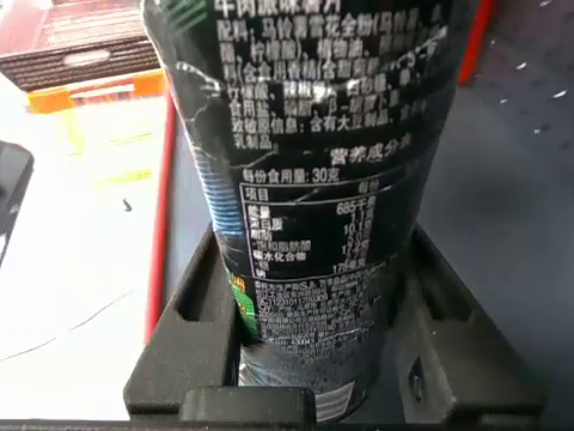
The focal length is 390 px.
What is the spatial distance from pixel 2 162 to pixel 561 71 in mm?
550

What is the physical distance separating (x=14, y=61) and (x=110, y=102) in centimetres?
15.4

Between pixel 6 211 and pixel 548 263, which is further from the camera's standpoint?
pixel 6 211

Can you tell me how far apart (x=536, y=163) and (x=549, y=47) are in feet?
0.246

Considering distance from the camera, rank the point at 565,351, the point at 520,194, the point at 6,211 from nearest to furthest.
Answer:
the point at 565,351 < the point at 520,194 < the point at 6,211

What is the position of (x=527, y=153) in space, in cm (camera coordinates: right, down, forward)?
(16.8, -4.3, 27.5)

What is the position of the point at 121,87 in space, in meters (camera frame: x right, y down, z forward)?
(-0.297, -0.229, 0.712)

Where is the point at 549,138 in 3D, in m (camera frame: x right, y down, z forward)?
(0.176, -0.052, 0.264)

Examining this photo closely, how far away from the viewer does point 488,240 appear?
0.768ft

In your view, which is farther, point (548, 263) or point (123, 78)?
point (123, 78)

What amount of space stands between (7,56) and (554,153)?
0.774 metres

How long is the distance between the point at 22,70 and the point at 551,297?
2.602 feet

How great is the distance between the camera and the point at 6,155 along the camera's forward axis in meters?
0.471

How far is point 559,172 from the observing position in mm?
257

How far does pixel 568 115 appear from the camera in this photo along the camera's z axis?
24.8 cm

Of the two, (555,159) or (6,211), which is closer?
(555,159)

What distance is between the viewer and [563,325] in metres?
0.199

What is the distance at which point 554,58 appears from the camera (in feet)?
0.834

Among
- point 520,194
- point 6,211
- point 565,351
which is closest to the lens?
point 565,351

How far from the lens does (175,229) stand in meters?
0.242

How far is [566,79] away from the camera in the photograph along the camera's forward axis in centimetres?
24.7

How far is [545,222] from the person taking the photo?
0.239m

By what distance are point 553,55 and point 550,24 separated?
0.79 inches
